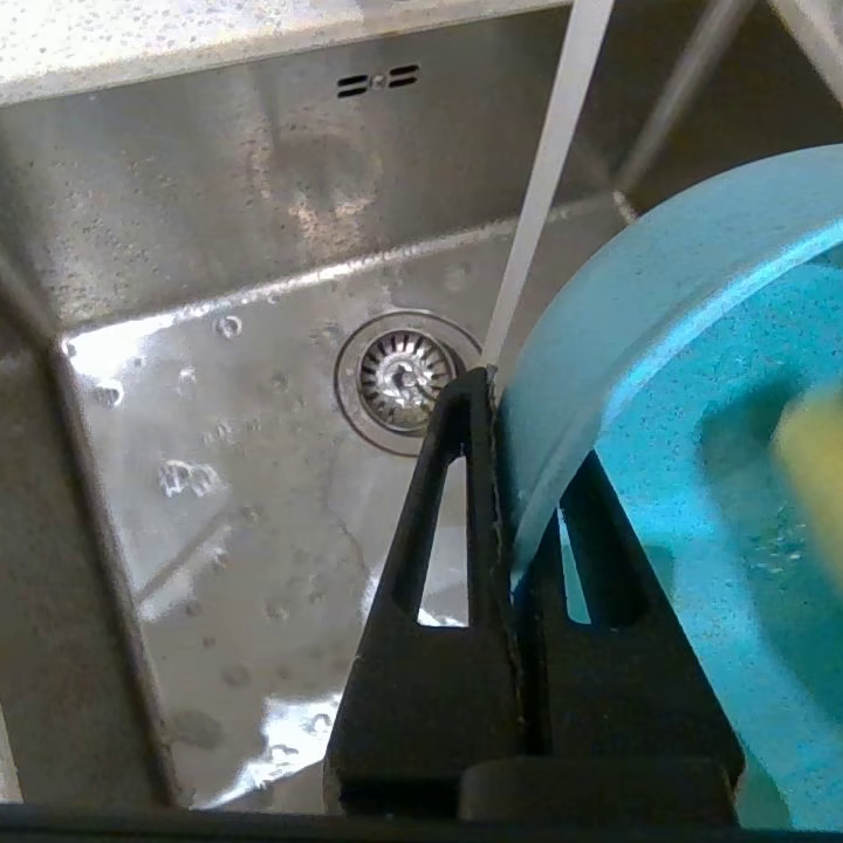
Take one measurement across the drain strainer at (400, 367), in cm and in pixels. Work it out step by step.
True size ≈ 10.9 cm
Edge pixels: (358, 432), (434, 316)
Size in pixels = √((434 − 358)² + (432 − 316)²) = 139 px
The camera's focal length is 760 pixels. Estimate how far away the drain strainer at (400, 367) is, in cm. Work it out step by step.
Depth = focal length × true size / size in pixels = 760 × 10.9 / 139 = 59.6 cm
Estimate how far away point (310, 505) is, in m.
0.528
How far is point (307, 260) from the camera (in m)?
0.558
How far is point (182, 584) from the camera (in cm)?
49.7
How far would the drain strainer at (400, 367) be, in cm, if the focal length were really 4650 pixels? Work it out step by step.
Depth = focal length × true size / size in pixels = 4650 × 10.9 / 139 = 364.6 cm
